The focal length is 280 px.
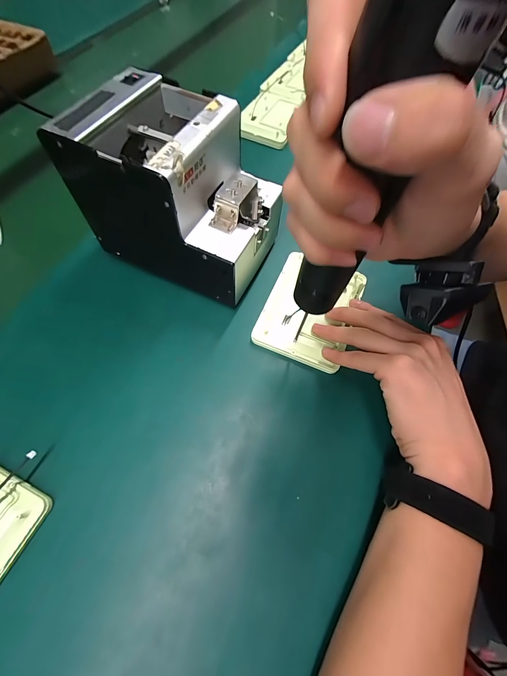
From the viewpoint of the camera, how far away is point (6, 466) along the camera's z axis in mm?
250

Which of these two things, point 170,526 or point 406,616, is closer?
point 406,616

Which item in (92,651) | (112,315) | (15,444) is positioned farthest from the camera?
(112,315)

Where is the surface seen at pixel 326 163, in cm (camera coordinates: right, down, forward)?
(3.0, -7.1, 11.5)

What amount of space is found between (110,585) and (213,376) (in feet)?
0.608

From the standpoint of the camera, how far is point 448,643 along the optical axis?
0.158m

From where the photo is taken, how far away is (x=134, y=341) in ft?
1.072

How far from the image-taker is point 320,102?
102 millimetres

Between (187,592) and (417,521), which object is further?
(187,592)

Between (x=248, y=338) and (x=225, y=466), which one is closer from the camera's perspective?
(x=225, y=466)

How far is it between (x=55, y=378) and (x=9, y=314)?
96 millimetres

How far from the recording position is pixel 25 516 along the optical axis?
0.736ft

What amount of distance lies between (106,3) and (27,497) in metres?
1.264

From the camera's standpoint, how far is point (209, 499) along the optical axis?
0.245 metres

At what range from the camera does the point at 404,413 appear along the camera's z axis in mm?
216

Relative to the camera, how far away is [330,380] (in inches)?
11.71

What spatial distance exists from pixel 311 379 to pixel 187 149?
23.7 cm

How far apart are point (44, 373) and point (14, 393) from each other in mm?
31

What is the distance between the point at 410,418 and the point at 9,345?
40.0 centimetres

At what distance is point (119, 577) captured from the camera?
0.221 m

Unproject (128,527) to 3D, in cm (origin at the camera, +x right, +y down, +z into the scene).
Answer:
(-10.3, 15.6, 23.4)

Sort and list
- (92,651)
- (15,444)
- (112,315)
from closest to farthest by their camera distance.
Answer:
1. (92,651)
2. (15,444)
3. (112,315)

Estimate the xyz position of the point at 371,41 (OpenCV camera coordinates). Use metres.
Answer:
(0.038, -0.096, 0.092)
